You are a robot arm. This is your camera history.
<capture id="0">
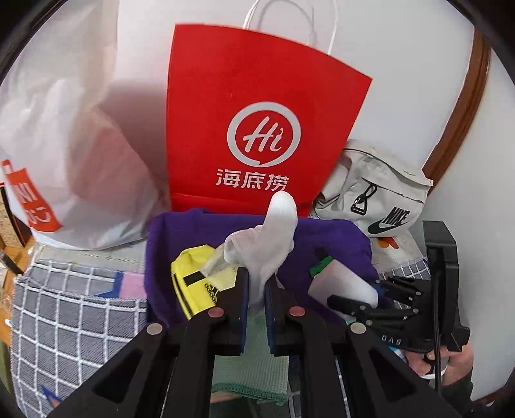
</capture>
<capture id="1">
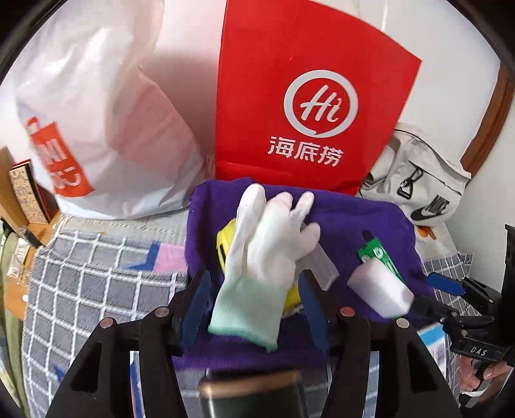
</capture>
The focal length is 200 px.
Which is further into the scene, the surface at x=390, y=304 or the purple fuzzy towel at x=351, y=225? The purple fuzzy towel at x=351, y=225
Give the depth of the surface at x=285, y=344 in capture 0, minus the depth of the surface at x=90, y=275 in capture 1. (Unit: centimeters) -11 centimetres
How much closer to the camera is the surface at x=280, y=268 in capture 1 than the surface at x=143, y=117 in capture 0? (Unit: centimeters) 6 centimetres
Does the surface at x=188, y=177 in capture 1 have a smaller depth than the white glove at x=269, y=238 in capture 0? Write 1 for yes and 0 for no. 0
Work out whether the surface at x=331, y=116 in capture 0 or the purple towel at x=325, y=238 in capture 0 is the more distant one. The purple towel at x=325, y=238 in capture 0
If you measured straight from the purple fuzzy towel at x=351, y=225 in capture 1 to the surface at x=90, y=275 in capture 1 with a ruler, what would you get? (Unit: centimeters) 37 centimetres
